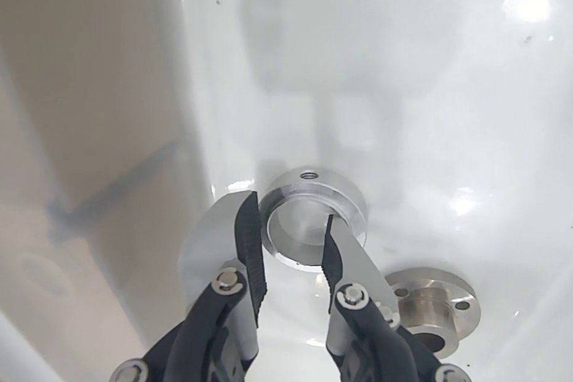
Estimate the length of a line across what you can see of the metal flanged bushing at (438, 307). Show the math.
Real size ≈ 4.7 cm
Edges: (399, 271), (468, 334)
Size in pixels = √((468 - 399)² + (334 - 271)²) = 93 px
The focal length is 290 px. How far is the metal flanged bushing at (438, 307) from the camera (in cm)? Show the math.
Depth = focal length × real size / size in pixels = 290 × 4.7 / 93 = 14.7 cm
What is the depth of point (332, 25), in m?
0.10
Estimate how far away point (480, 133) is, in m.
0.10
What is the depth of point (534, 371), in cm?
16.7
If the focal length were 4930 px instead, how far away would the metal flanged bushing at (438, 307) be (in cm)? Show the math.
Depth = focal length × real size / size in pixels = 4930 × 4.7 / 93 = 249.2 cm
